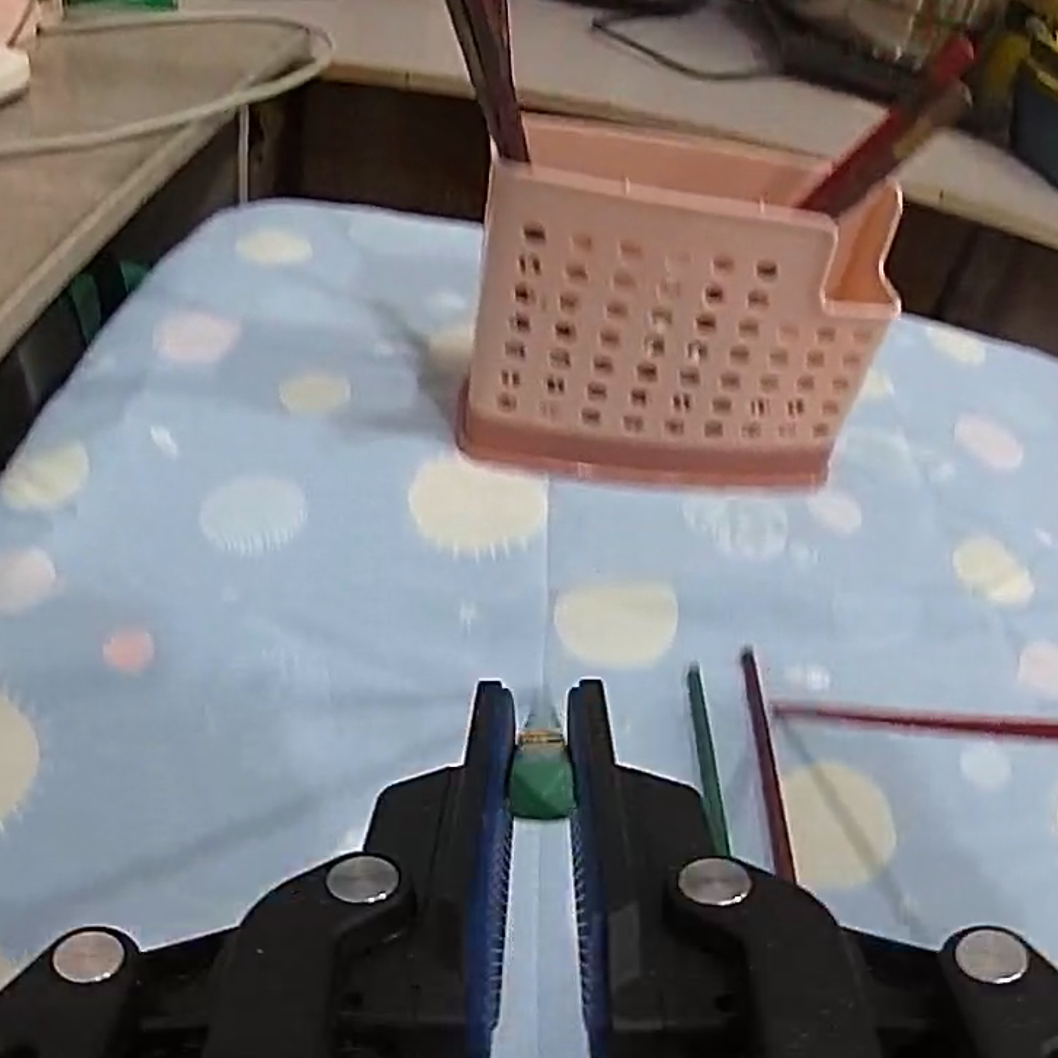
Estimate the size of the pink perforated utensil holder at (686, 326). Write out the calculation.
True size ≈ 16.0 cm
Edges: (662, 482), (707, 139)
Apparent size = sqrt((707 - 662)^2 + (482 - 139)^2) = 346 px
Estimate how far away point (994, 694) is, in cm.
35.3
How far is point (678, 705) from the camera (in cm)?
33.2
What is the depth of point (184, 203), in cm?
66.6
